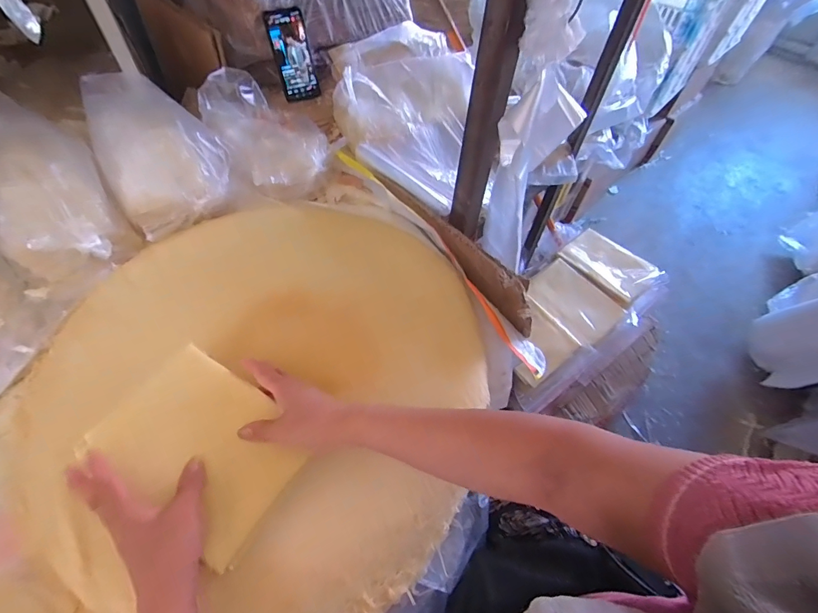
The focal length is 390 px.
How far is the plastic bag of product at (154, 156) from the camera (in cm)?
62.7
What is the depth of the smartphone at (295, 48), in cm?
77.4
